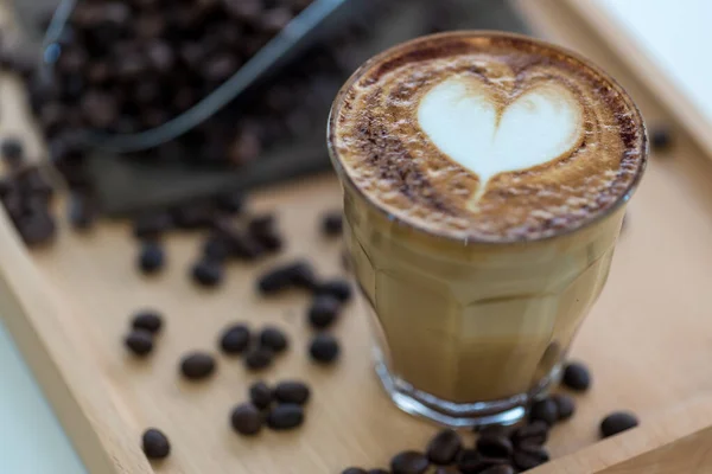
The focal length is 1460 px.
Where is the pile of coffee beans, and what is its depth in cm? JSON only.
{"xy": [271, 408], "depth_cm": 42.5}
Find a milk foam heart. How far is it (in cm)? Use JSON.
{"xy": [500, 126], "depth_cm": 38.7}
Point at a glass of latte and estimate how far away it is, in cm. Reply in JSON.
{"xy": [482, 213], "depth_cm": 36.4}
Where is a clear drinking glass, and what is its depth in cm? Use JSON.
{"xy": [471, 305], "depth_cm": 37.9}
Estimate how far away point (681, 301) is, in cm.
45.1
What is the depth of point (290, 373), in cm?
43.5
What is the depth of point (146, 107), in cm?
50.6
